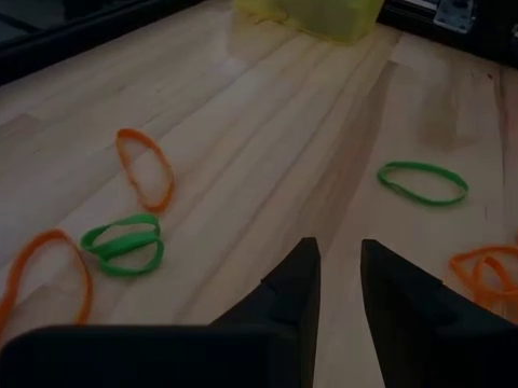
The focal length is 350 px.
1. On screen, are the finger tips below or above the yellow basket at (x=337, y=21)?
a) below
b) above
a)
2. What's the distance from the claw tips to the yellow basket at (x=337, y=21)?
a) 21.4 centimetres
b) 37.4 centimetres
b)
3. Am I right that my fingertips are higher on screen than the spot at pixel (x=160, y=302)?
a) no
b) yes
b)
